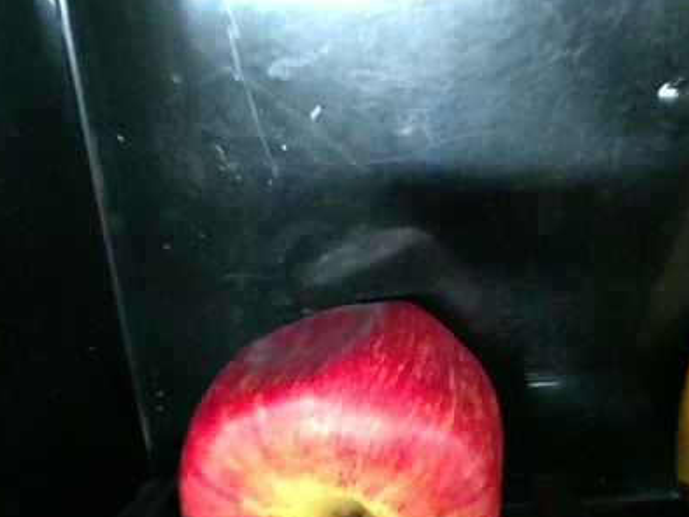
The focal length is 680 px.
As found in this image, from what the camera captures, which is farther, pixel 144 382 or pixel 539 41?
pixel 144 382

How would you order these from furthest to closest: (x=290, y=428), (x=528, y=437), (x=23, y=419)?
1. (x=528, y=437)
2. (x=23, y=419)
3. (x=290, y=428)

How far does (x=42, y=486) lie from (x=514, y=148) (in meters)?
0.14

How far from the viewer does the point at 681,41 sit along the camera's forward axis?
153 millimetres

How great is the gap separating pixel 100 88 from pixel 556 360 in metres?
0.14

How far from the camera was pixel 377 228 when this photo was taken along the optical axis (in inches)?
6.89

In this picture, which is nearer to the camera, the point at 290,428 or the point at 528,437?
the point at 290,428

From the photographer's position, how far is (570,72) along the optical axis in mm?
158

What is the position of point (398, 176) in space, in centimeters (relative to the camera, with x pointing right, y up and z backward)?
(1.4, 2.1, -17.1)

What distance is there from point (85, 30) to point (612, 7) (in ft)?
0.42

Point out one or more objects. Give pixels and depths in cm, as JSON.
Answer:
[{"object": "glossy box floor", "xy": [416, 132], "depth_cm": 16.7}]

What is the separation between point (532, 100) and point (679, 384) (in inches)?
3.34

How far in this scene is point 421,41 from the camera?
0.16m

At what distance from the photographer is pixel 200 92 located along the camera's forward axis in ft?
0.56

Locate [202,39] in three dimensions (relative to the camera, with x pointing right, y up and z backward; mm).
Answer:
(-34, 54, -169)

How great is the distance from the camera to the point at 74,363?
0.17 meters

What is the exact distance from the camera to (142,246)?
0.18 m

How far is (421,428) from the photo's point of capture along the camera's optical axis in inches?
4.70
